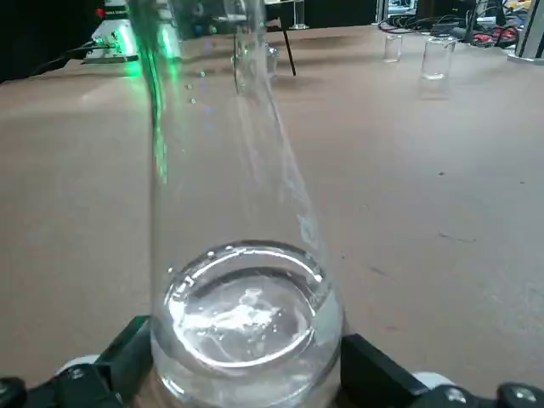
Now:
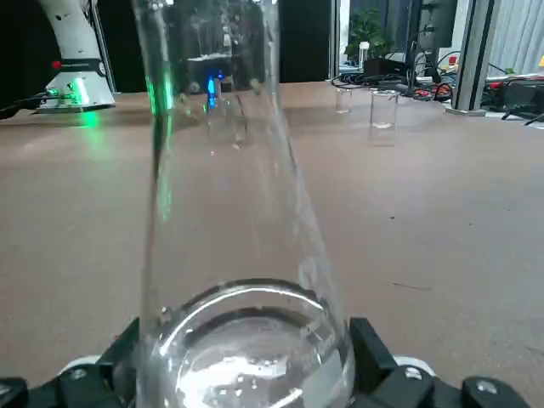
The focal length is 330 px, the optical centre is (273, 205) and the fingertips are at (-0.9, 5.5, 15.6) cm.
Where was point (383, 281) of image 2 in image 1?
[428, 233]
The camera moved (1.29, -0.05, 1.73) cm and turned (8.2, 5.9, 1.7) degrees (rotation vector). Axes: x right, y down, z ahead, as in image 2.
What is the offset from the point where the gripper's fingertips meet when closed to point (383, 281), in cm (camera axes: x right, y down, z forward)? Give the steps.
In image 1: (428, 233)
Lens distortion: small, but the parallax is too slight for a reliable depth
Depth by eye ≈ 19.2 cm
Right of the camera = (x − centre x) × depth ÷ focal length = (383 − 273) × 19.2 ÷ 330 = 6.4 cm
Down from the camera = (y − centre y) × depth ÷ focal length = (281 − 205) × 19.2 ÷ 330 = 4.4 cm
Offset = (right, down, depth) − fingertips = (6.4, 4.4, 19.2) − (-0.9, 5.5, 15.6) = (7.3, -1.1, 3.6) cm
Between the fingers? no
